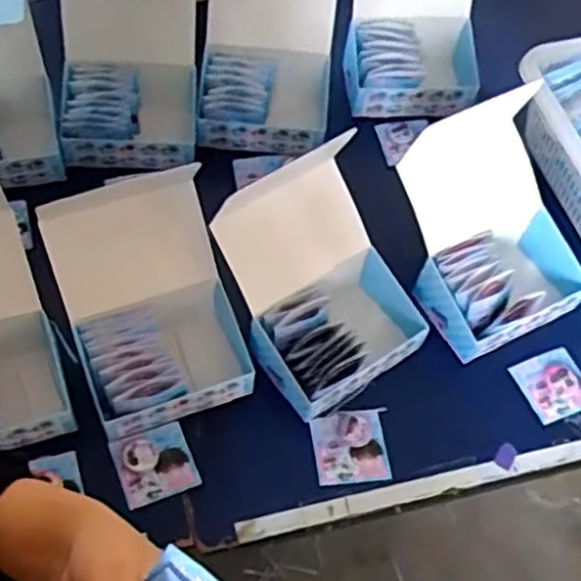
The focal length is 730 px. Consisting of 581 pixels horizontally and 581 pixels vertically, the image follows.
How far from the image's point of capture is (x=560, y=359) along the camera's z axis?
76.0 centimetres

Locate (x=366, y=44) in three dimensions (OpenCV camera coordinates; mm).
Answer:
(89, -293, 906)

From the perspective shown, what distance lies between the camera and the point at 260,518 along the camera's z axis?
65.1 cm

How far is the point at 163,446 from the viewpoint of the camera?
0.67 m

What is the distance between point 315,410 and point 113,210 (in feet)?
0.86

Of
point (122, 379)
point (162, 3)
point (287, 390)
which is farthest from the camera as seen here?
point (162, 3)

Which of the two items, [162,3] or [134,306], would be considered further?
[162,3]

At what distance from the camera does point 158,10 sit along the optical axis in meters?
0.77

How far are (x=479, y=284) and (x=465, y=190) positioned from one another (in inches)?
3.86

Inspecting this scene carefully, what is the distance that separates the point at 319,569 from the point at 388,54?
93.0 centimetres

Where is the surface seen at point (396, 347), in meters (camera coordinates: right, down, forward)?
(0.101, 0.056, 0.707)

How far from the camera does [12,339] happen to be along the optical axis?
67.0 centimetres

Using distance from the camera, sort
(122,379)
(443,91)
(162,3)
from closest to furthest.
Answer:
1. (122,379)
2. (162,3)
3. (443,91)

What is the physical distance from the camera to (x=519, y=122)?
85.6 centimetres

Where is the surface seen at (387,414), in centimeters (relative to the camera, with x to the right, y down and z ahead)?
(9.5, 12.2, 71.7)

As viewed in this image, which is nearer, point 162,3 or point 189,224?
point 189,224

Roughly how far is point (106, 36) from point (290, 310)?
1.238ft

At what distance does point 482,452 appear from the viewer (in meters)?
0.71

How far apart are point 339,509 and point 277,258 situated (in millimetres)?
240

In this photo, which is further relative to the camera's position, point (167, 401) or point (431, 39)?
point (431, 39)

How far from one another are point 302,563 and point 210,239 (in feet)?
2.94

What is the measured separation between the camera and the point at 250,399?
0.71 m

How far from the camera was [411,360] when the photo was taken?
0.76m
